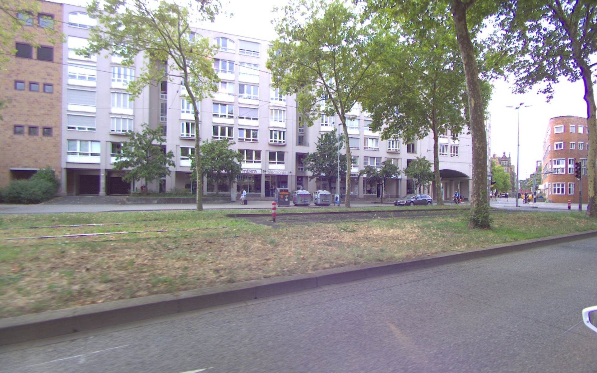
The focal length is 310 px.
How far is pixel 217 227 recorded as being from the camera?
407 inches

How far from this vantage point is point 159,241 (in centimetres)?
657

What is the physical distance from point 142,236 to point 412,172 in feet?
134

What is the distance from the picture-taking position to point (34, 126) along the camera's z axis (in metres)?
33.3

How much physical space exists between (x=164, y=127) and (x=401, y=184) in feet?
113

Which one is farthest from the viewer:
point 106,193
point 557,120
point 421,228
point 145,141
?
point 557,120

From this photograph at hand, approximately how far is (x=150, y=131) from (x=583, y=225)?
3274 centimetres

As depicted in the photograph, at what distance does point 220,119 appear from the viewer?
3845cm

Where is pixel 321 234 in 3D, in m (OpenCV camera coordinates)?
(0.58, 1.20, 8.37)

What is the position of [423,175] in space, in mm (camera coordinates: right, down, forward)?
(17293, -1770, 43326)

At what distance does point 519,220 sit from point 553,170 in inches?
2718

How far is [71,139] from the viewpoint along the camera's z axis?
3331cm

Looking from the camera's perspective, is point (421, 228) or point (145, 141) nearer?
point (421, 228)

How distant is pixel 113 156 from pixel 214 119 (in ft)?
39.4

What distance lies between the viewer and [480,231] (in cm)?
901

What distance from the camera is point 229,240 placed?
7.13m

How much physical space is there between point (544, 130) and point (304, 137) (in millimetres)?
65668

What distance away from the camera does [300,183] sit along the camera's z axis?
4504 cm

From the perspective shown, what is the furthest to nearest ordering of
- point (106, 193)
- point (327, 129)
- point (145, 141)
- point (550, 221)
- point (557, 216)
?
point (327, 129) > point (106, 193) > point (145, 141) > point (557, 216) > point (550, 221)

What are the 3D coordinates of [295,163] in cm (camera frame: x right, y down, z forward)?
(-74, -349, 4396)

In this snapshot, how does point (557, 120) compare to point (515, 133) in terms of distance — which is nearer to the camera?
point (515, 133)

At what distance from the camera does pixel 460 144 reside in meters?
52.4

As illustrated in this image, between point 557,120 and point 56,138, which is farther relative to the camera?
point 557,120
